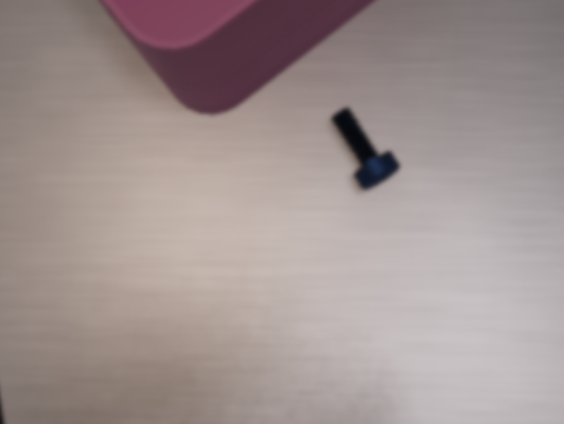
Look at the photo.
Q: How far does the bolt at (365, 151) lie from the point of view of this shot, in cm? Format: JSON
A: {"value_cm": 32.9}
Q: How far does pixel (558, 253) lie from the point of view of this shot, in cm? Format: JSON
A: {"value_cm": 32.8}
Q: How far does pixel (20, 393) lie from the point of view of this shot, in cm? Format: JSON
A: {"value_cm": 33.8}
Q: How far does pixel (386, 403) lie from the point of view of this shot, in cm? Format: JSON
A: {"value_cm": 32.4}
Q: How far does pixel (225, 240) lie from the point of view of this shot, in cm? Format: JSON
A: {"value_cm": 34.1}
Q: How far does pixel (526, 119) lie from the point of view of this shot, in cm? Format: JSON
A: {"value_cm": 33.9}
